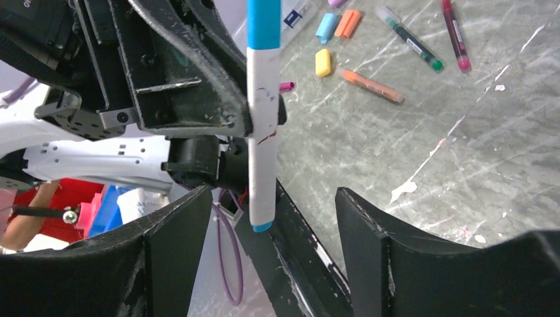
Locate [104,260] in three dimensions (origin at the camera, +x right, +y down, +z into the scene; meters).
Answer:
(-0.039, 0.022, 0.061)

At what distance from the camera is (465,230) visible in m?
0.258

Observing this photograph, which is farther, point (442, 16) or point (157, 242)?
point (442, 16)

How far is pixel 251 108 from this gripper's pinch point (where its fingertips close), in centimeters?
5.2

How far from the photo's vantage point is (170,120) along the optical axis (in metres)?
0.161

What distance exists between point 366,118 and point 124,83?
0.287m

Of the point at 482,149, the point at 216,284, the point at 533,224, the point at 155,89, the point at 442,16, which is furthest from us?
the point at 216,284

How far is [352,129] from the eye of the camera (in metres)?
0.384

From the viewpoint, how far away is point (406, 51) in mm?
354

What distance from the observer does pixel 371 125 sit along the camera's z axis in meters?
0.364

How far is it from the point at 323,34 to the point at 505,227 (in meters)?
0.358

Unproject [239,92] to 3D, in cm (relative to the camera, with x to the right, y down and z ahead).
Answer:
(-1.9, -2.6, 11.8)

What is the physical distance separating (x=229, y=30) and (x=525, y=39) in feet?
1.802

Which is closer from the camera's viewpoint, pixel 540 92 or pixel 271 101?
pixel 271 101

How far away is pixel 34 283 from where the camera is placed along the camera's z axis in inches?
1.86

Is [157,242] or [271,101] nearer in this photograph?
[157,242]

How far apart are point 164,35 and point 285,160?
34.9 centimetres

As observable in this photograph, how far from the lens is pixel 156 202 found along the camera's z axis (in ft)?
2.423

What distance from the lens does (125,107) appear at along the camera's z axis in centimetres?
16.3

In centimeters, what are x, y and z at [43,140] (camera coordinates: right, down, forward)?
(-27.1, -1.8, 31.8)

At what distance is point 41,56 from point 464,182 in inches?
14.04

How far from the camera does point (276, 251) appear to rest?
1.380 feet

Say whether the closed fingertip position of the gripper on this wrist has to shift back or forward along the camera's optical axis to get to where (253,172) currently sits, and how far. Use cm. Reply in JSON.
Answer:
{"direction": "back", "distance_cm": 1.9}

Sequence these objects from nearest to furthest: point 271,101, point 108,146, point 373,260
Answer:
point 373,260, point 271,101, point 108,146

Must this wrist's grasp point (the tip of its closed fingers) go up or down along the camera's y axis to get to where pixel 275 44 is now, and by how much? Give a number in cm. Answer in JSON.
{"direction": "up", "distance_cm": 6.0}

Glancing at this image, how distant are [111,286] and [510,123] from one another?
0.314m

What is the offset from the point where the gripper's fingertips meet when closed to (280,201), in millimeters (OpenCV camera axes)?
(-2, 50, 298)
